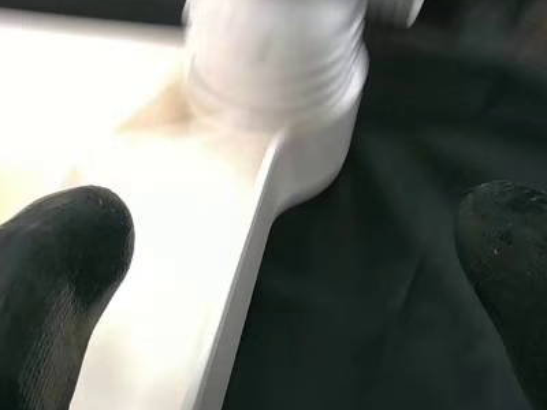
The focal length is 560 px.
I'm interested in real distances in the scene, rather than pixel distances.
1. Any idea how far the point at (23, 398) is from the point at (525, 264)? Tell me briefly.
approx 68 mm
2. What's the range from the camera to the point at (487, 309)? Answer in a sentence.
The camera is 97 mm from the point at (487, 309).
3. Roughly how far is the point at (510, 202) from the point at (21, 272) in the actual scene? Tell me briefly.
Around 73 mm, point to point.
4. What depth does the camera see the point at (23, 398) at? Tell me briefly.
Looks like 62 mm.
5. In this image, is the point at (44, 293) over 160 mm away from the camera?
no
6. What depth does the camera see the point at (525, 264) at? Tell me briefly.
Depth: 82 mm.
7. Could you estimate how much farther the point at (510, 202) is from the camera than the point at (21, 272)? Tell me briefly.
Close to 25 mm.
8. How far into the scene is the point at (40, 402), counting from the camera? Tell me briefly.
Depth: 65 mm.
